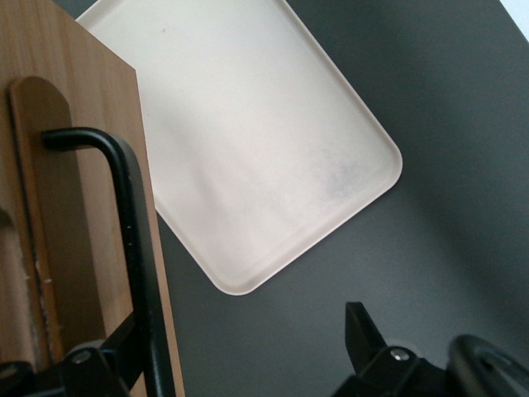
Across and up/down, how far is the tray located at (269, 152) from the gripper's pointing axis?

0.9 centimetres to the right, 7.8 centimetres up.

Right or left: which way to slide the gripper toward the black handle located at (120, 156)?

Left.

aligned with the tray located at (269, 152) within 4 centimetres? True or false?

False.

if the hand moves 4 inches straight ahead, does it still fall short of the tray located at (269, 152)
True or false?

True.

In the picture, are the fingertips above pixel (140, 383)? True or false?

True.

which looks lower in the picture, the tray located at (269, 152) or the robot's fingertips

The robot's fingertips.

